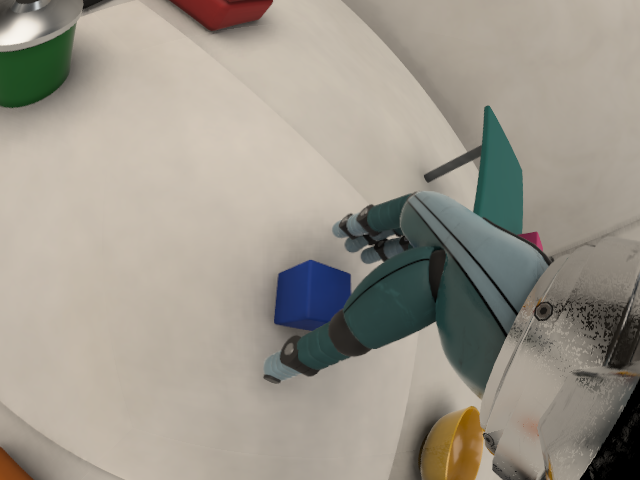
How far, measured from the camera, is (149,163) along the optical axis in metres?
0.138

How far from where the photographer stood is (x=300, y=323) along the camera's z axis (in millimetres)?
151

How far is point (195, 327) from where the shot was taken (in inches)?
5.08

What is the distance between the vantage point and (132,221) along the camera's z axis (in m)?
0.123

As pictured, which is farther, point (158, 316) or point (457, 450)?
point (457, 450)

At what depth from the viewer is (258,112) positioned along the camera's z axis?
0.702 ft

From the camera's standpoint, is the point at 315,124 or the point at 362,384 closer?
the point at 362,384

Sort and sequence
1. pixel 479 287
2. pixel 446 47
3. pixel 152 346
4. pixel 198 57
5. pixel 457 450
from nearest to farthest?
pixel 479 287, pixel 152 346, pixel 198 57, pixel 457 450, pixel 446 47

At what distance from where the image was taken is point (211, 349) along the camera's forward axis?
13.1cm

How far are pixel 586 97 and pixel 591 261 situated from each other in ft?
4.176

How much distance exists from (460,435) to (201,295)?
0.323 m

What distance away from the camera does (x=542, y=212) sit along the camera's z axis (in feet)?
3.497

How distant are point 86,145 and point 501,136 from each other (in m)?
0.441

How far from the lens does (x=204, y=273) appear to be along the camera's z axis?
0.469 ft

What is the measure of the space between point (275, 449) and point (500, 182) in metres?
0.330

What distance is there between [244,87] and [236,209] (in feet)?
0.403

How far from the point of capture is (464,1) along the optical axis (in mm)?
590

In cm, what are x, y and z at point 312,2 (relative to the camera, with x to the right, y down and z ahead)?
(-1.6, -52.1, 45.1)

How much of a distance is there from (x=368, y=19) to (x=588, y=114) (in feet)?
3.124

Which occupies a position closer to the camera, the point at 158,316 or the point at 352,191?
the point at 158,316

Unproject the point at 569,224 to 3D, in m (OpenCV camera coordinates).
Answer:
(1.309, -0.081, 1.037)

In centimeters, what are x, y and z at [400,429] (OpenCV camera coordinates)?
(7.2, 17.0, 20.1)

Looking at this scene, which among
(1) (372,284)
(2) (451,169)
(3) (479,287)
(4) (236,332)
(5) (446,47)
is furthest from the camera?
(5) (446,47)
